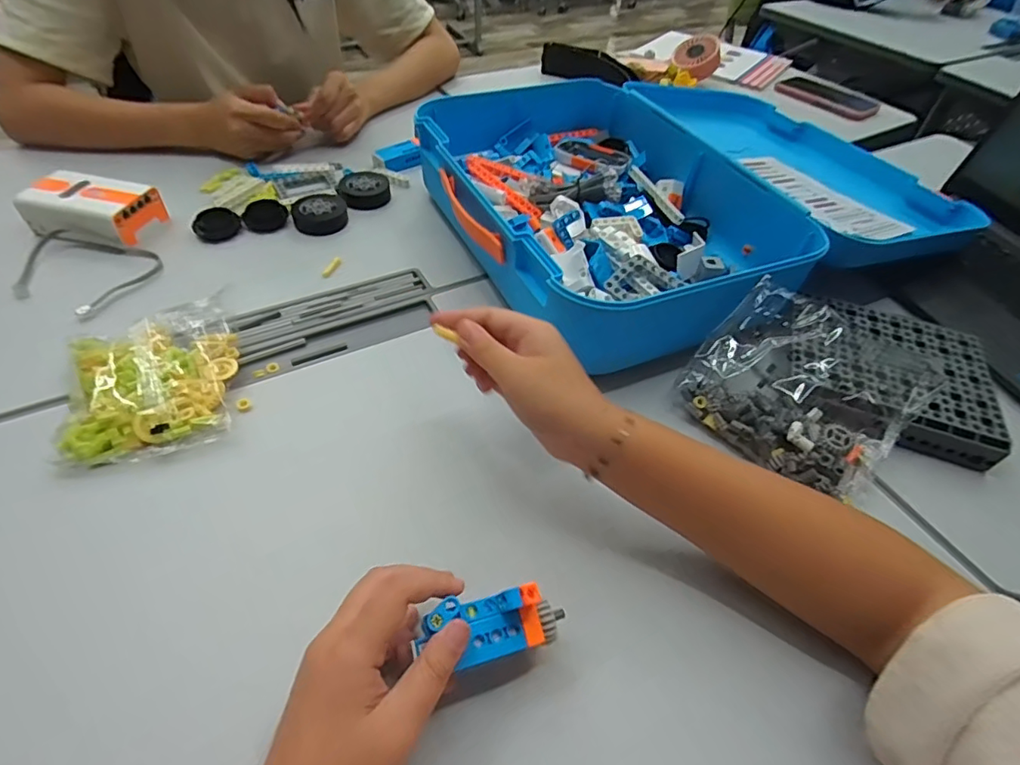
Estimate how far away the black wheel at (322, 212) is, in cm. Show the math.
Edge pixels: (291, 214), (348, 214)
Actual size ≈ 6.5 cm
Size in the image = 348 − 291 = 57 px
Focal length ≈ 540 px
Distance = focal length × actual size ÷ size in the image = 540 × 6.5 ÷ 57 = 61.6 cm
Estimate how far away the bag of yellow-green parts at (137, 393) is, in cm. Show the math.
Edge pixels: (58, 430), (238, 372)
Actual size ≈ 14.7 cm
Size in the image = √((238 − 58)² + (430 − 372)²) = 189 px
Distance = focal length × actual size ÷ size in the image = 540 × 14.7 ÷ 189 = 42.0 cm
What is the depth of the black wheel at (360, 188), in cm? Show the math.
Edge pixels: (336, 190), (390, 190)
Actual size ≈ 6.6 cm
Size in the image = 390 − 336 = 54 px
Distance = focal length × actual size ÷ size in the image = 540 × 6.6 ÷ 54 = 66.0 cm
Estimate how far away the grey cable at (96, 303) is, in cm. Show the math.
Edge pixels: (34, 246), (159, 273)
Actual size ≈ 12.7 cm
Size in the image = √((159 − 34)² + (273 − 246)²) = 128 px
Distance = focal length × actual size ÷ size in the image = 540 × 12.7 ÷ 128 = 53.6 cm
